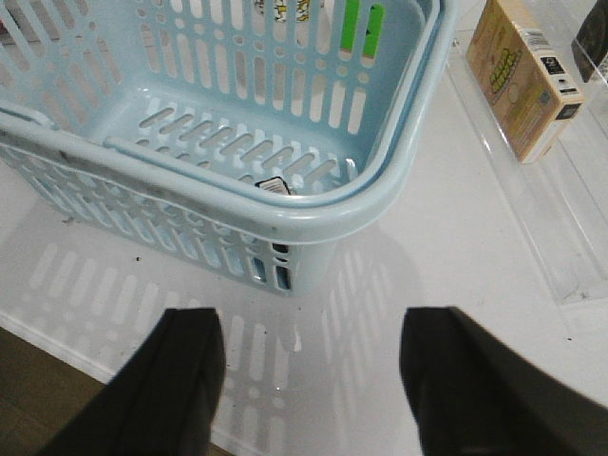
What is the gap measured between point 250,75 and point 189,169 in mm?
237

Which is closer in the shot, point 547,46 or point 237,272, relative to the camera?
point 237,272

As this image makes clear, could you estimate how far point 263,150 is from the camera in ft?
1.489

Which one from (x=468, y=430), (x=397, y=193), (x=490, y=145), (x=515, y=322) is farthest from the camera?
(x=490, y=145)

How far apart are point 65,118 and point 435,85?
1.045 ft

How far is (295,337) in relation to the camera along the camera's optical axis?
36.9 centimetres

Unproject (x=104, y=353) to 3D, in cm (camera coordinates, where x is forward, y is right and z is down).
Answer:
(35.8, -15.0, 10.4)

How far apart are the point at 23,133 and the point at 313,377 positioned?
25.0 cm

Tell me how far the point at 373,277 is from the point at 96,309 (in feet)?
0.744

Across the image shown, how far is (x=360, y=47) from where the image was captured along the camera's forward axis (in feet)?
1.193

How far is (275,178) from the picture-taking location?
1.212 ft

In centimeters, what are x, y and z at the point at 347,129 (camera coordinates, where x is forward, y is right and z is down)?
(43.6, 4.3, -8.1)

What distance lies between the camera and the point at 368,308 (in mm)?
383

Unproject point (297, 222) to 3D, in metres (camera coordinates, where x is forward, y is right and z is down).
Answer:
(0.208, -0.002, 0.003)

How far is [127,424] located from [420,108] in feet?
0.702

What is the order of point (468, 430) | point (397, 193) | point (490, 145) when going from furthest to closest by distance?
point (490, 145)
point (397, 193)
point (468, 430)

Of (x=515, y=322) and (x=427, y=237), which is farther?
(x=427, y=237)

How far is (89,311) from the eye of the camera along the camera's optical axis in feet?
1.228

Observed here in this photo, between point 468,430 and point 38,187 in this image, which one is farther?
point 38,187

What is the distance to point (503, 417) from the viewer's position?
73 millimetres

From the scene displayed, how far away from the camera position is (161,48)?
447mm

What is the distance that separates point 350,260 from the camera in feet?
1.327

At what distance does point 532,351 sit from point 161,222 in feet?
0.978
